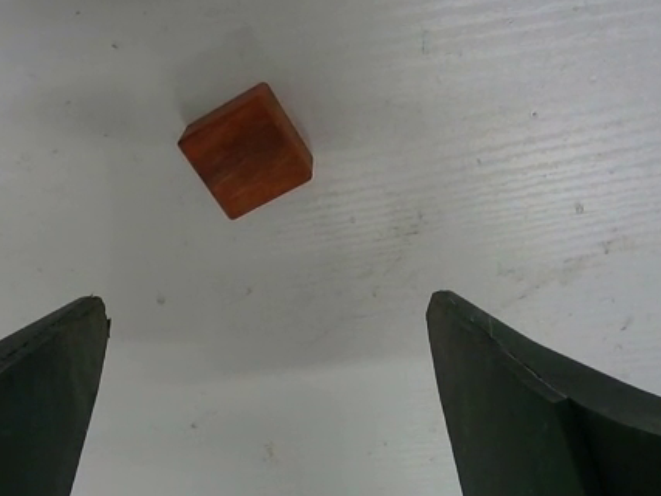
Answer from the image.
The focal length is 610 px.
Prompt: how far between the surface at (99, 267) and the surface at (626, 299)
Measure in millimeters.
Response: 183

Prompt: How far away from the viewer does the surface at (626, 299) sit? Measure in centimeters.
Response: 21.7

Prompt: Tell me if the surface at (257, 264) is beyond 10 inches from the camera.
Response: no

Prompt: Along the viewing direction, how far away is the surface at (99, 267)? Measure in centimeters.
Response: 21.1

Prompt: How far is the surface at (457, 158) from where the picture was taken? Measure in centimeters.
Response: 19.1

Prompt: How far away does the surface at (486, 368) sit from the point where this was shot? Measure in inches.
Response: 4.3

